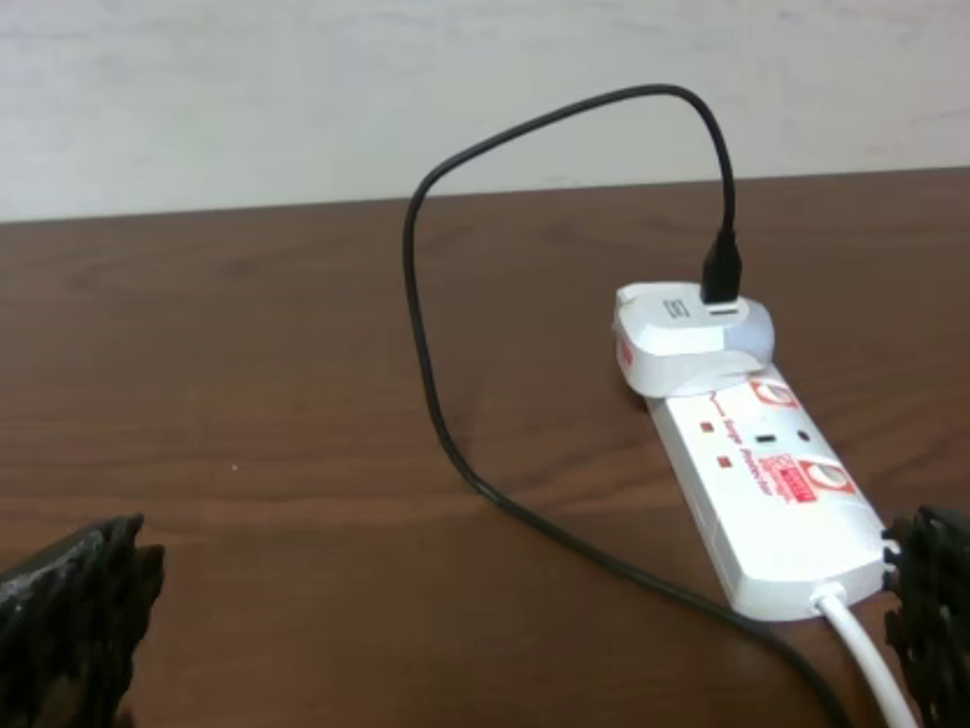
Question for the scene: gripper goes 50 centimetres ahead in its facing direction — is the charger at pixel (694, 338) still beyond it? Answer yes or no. No.
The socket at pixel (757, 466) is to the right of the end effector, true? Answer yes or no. Yes.
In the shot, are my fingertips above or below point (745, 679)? The fingertips appear above point (745, 679) in the shot.
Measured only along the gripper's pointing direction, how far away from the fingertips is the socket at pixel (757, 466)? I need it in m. It's 0.177 metres.
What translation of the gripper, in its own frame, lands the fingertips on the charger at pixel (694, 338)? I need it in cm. It's 8.3 centimetres right, 8.0 centimetres down and 23.0 centimetres forward.
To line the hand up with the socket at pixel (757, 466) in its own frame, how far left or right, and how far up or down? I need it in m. The in-plane displacement from the gripper axis to the socket at pixel (757, 466) amounts to 0.100 metres right and 0.111 metres down.
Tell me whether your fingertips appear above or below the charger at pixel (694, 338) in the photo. The fingertips appear below the charger at pixel (694, 338) in the photo.
